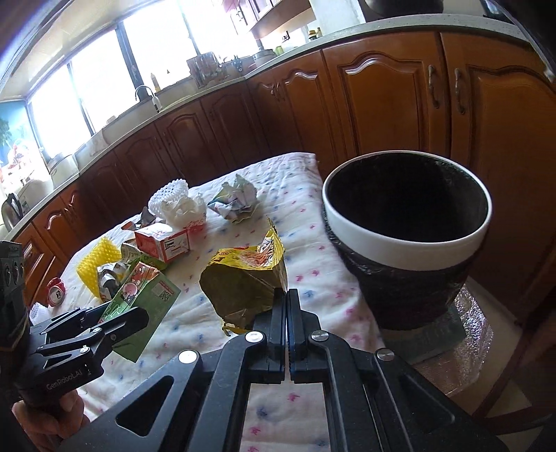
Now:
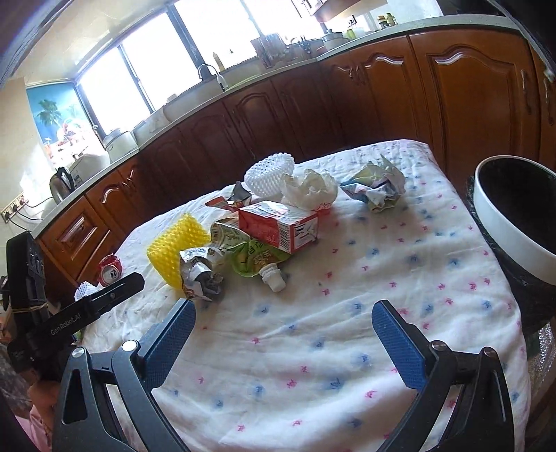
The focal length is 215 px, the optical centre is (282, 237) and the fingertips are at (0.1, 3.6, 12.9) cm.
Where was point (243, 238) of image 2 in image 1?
[139, 254]
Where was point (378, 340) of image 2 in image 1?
[214, 323]
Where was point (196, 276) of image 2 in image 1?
[104, 283]
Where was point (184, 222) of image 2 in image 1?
[101, 244]
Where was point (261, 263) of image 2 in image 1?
[147, 271]
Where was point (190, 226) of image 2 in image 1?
[106, 247]
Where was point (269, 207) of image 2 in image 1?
[157, 228]
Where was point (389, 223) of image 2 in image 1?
[242, 232]
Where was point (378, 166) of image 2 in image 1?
[231, 185]
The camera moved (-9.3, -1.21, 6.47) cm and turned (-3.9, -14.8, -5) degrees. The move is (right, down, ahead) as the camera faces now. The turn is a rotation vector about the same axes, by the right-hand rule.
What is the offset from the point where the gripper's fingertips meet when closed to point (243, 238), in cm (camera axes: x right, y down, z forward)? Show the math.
Match in image 1: (139, 254)
Lens distortion: too large to triangulate
Estimated depth ≈ 24.9 cm
Right of the camera = (x - centre x) · depth / focal length = (243 - 282) · 24.9 / 215 = -4.5 cm
Down from the camera = (y - centre y) · depth / focal length = (238 - 237) · 24.9 / 215 = 0.1 cm
Offset = (right, down, depth) - fingertips = (-4.5, 0.1, 24.9) - (0.1, 3.6, 12.9) = (-4.6, -3.5, 12.0) cm
Between the fingers? no
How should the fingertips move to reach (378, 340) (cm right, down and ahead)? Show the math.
Match in image 1: (214, 323)
Lens distortion: too large to triangulate
Estimated depth ≈ 13.3 cm
Right of the camera ≈ 7.1 cm
Down from the camera ≈ 7.5 cm
Offset = (right, down, depth) - fingertips = (7.1, 7.5, 13.3) - (0.1, 3.6, 12.9) = (7.0, 3.9, 0.4) cm
Between the fingers? no
